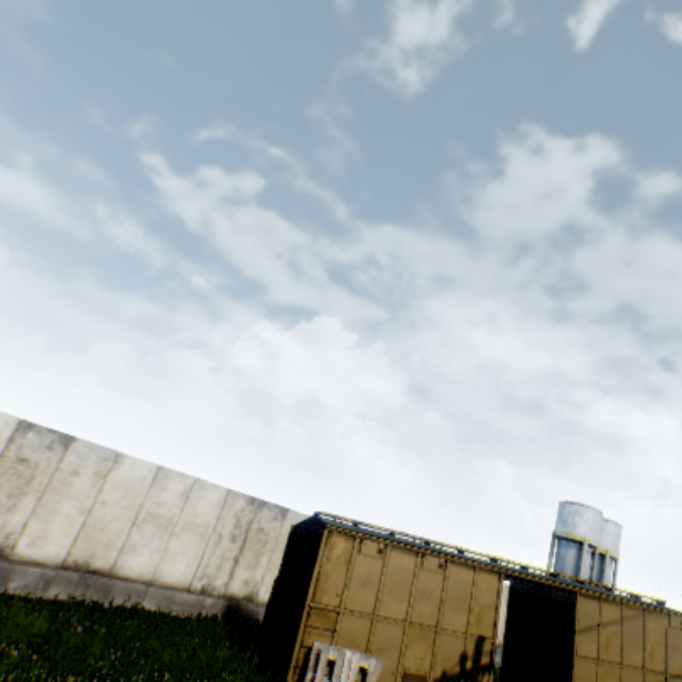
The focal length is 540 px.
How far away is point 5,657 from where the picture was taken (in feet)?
30.6

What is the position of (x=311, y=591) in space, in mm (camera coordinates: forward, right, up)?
(12743, -533, -5642)

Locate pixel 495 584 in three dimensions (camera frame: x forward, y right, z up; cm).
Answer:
(1421, 419, -645)

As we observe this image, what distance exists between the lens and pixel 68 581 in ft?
48.7

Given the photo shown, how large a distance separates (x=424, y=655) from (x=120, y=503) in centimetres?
881

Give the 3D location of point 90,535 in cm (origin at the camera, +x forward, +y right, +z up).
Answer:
(1521, -622, -495)

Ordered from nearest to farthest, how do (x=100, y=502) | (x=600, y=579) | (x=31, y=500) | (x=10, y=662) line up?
(x=10, y=662) → (x=31, y=500) → (x=100, y=502) → (x=600, y=579)

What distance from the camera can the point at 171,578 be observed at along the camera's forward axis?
16.6 m

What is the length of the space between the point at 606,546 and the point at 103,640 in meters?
52.9

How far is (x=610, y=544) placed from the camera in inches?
2061

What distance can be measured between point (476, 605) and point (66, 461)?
11.0m

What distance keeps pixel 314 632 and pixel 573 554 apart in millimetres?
44808

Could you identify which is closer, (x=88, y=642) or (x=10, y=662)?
(x=10, y=662)

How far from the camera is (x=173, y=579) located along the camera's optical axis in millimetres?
16605

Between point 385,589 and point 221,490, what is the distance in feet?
21.3

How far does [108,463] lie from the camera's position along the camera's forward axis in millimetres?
15504

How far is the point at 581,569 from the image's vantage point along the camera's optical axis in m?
47.8

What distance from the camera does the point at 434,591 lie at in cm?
1366

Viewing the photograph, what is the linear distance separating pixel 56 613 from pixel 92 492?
9.65 ft

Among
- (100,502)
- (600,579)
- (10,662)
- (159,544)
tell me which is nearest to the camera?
(10,662)

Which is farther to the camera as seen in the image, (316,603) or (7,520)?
(7,520)

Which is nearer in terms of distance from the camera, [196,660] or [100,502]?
[196,660]
